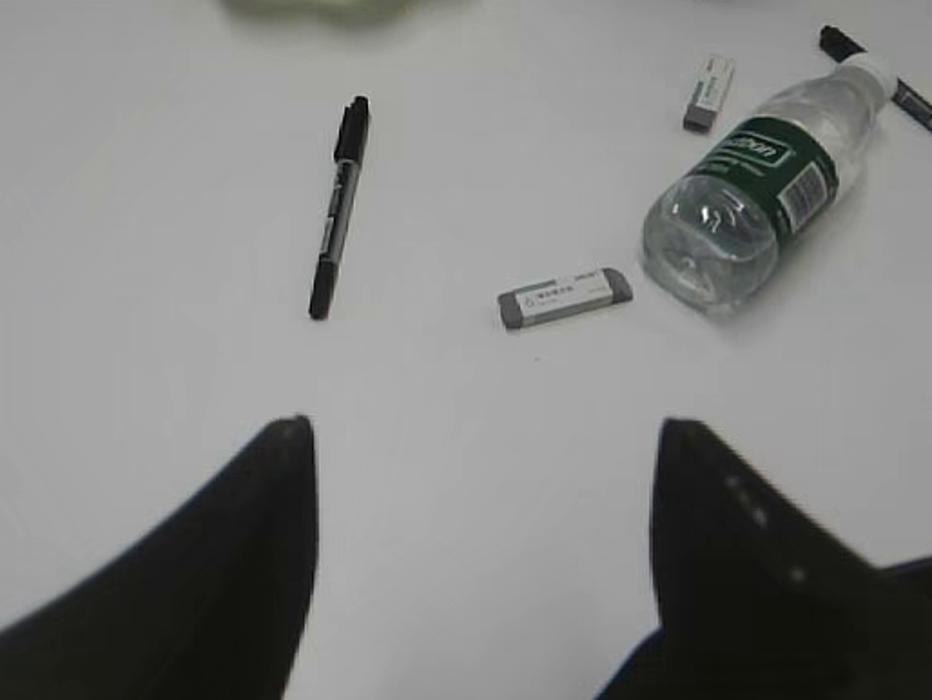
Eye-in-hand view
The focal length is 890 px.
To help someone find the eraser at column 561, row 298, should I tell them to look right of the bottle at column 718, row 229 in the image?
no
If someone pokes the right side of the eraser from the camera's perspective, does it slide closer or farther with respect to the bottle at column 718, row 229?
farther
